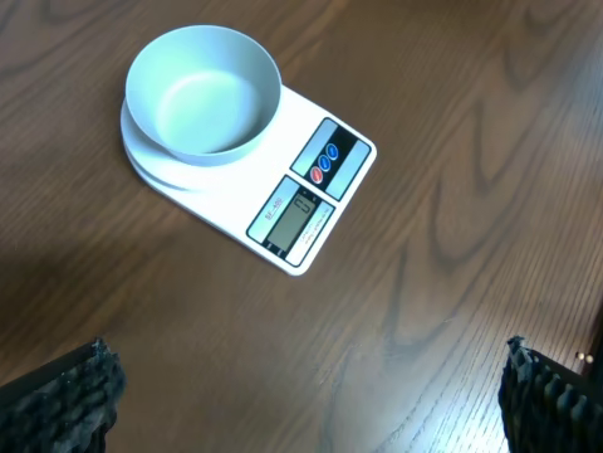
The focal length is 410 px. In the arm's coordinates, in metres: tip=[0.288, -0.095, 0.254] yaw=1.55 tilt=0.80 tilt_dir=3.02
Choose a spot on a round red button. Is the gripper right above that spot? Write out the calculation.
Round red button: at (315, 175)
Going straight down, the gripper lands at: (282, 370)
Offset right in the image ~ 0.025 m
Offset up in the image ~ 0.171 m
Image right, in the arm's axes = (cos(yaw), sin(yaw)) = (cos(1.55), sin(1.55)) = (0.021, 1.000)
Image up, in the arm's axes = (-sin(yaw), cos(yaw)) = (-1.000, 0.021)
Move = offset right * image right + offset up * image up = 0.025 * (0.021, 1.000) + 0.171 * (-1.000, 0.021) = (-0.170, 0.029) m
New position = tip + move = (0.288, -0.095) + (-0.170, 0.029) = (0.118, -0.066) m
Length of the move = sqrt((-0.170)**2 + 0.029**2) = 0.172 m
Lined up (within 0.02 m)? 0.172 >= 0.02, so no
